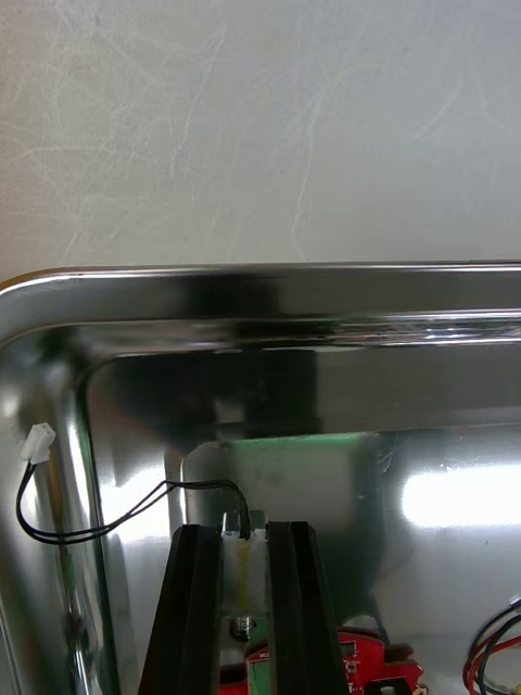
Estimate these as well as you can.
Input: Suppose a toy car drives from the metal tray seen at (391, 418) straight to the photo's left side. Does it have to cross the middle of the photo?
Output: Yes.
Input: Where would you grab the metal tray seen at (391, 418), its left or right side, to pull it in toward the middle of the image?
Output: Left.
